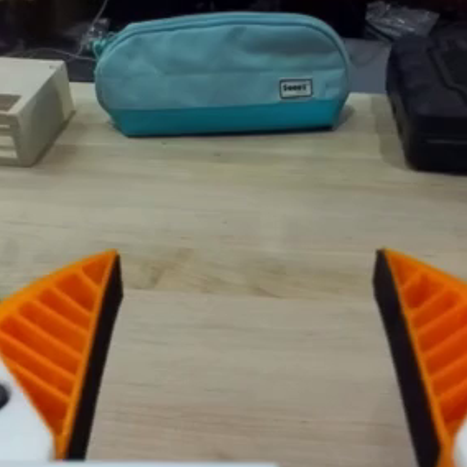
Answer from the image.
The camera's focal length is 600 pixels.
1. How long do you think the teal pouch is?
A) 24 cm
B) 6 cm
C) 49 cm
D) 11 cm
A
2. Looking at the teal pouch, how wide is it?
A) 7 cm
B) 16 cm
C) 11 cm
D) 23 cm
C
